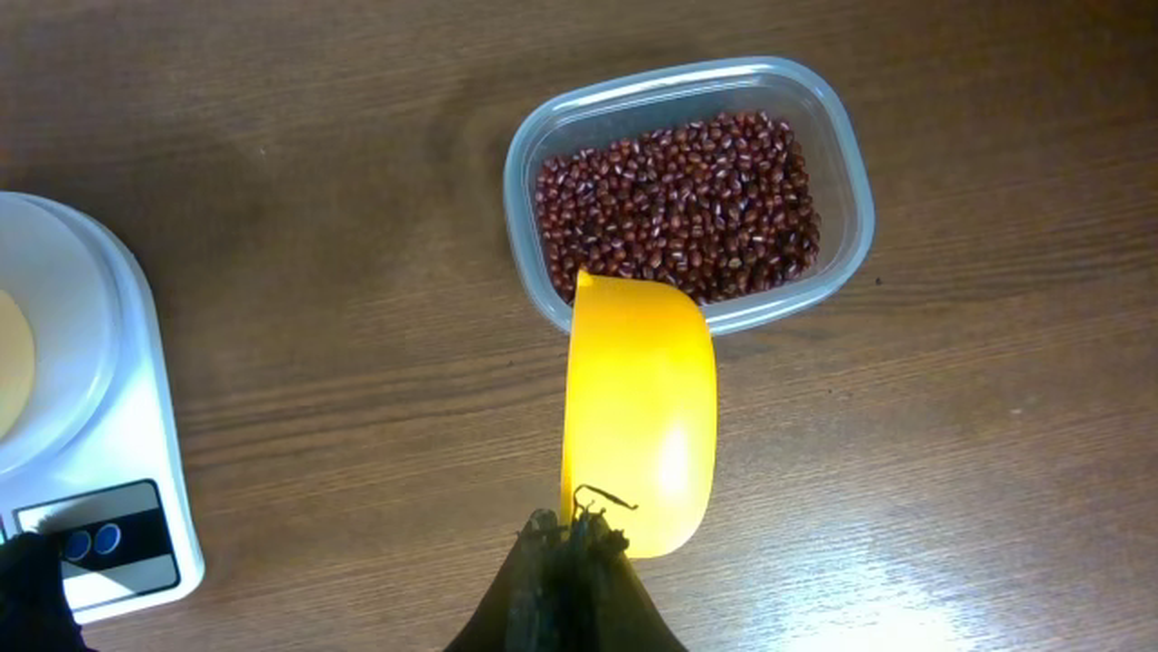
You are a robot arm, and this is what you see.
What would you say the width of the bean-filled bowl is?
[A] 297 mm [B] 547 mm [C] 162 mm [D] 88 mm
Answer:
[C]
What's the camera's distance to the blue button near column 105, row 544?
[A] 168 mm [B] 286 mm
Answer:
[B]
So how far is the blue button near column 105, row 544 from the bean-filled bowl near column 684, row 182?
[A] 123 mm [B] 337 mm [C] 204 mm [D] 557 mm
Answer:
[B]
